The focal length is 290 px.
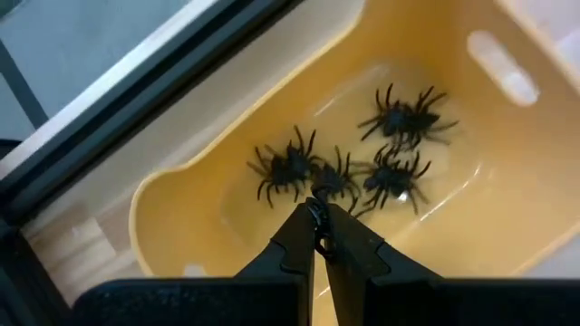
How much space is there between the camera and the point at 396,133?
0.149 metres

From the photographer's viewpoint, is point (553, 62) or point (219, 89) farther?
point (219, 89)

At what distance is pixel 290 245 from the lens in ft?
0.234

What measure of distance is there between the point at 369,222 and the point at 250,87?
0.318 feet

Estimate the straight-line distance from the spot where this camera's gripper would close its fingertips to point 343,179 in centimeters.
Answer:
4.7

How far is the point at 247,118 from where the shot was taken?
0.127 meters

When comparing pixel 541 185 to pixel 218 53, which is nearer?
pixel 541 185

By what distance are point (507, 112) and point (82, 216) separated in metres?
0.229

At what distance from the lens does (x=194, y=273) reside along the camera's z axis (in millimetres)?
124

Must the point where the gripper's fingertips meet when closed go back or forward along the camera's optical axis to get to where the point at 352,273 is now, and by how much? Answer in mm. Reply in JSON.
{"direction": "back", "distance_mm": 41}

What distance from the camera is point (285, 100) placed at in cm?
13.3

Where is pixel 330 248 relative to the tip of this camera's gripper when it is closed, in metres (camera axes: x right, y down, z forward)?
(0.001, 0.006, -0.020)

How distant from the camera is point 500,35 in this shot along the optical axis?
0.099m

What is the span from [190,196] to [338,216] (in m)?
0.074

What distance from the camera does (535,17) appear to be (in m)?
0.144

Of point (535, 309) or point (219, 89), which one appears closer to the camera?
point (535, 309)

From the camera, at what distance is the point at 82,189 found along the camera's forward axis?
0.176m

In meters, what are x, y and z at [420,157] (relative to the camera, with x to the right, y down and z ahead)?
(0.064, -0.004, 0.148)

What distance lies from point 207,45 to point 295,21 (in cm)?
5.0

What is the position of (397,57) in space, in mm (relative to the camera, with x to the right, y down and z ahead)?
(51, -53, 143)

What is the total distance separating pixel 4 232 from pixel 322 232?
0.598 feet

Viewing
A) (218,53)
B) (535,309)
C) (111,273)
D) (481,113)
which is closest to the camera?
(535,309)

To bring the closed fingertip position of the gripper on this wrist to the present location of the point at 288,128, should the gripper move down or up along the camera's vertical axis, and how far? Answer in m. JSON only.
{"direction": "up", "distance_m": 0.038}

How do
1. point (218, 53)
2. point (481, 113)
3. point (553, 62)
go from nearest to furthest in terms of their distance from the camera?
1. point (553, 62)
2. point (481, 113)
3. point (218, 53)

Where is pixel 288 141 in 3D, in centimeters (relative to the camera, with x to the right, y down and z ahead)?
(-0.2, -1.2, 15.3)

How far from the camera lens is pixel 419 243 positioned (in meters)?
0.149

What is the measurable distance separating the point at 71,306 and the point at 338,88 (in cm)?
20.5
